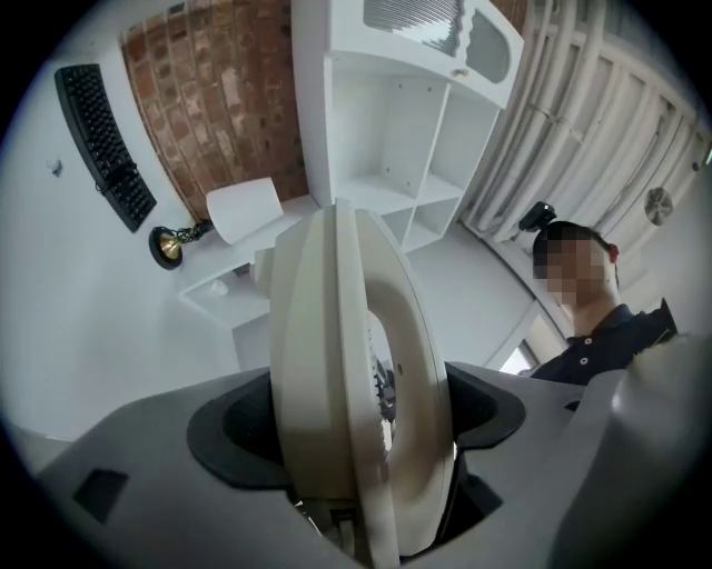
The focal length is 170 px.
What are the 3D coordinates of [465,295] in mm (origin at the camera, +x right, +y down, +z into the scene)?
(768, 84, 1107)

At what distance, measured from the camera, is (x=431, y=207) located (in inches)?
33.71

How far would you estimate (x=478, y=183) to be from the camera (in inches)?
41.83

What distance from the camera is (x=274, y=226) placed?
0.478 meters

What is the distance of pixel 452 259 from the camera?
1.279 metres

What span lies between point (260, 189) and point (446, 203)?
815mm

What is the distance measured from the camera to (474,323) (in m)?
0.991

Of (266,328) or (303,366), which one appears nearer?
(303,366)

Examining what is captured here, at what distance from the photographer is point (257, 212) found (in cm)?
37.7

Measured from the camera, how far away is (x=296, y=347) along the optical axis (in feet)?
0.210

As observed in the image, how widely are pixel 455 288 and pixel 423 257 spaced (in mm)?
343

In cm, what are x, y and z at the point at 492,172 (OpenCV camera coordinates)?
(96.6, -81.0, 90.8)

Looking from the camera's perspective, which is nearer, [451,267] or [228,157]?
[228,157]

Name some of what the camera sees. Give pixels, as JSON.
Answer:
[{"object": "handset", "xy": [421, 406]}, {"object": "person", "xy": [584, 311]}]

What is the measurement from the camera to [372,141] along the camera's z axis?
1.738ft

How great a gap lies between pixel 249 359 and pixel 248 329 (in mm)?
185

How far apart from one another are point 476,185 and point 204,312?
182.7 cm

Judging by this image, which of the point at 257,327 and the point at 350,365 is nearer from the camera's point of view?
the point at 350,365
